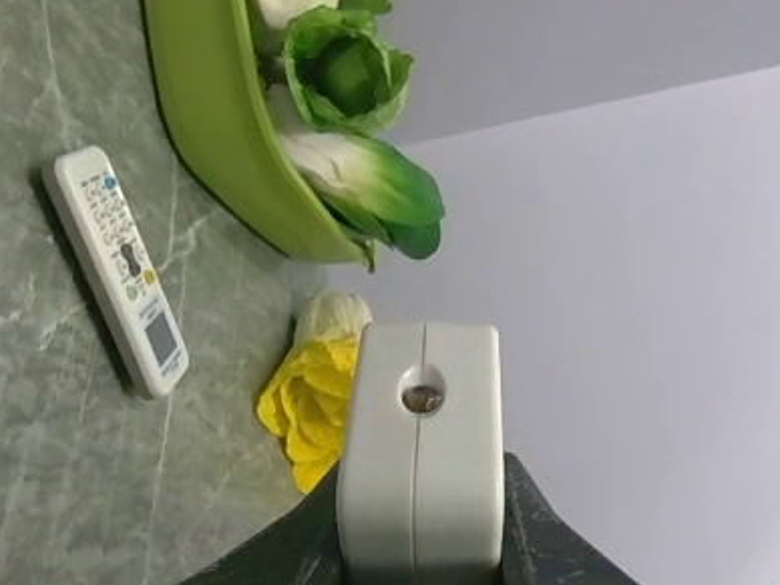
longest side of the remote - 13.0 centimeters
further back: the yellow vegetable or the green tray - the yellow vegetable
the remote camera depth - 38.2 centimeters
